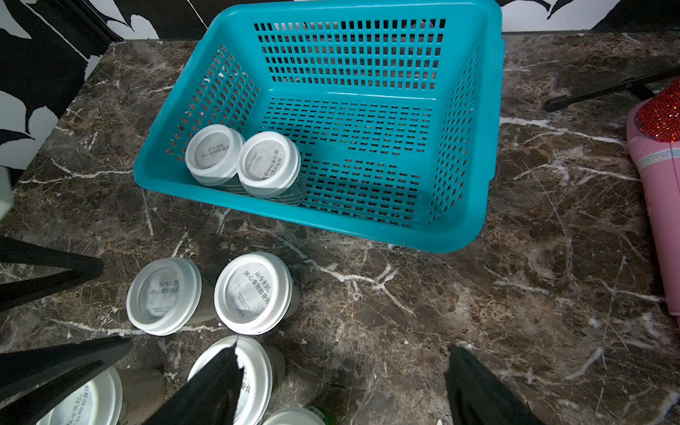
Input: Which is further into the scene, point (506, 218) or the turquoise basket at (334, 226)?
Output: point (506, 218)
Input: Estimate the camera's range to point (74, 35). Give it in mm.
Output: 559
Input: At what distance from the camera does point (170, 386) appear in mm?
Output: 285
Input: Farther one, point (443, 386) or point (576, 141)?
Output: point (576, 141)
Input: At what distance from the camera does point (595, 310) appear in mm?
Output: 234
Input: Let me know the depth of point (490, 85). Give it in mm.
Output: 220
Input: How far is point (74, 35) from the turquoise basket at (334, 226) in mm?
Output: 794
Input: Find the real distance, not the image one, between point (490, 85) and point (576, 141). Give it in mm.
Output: 167
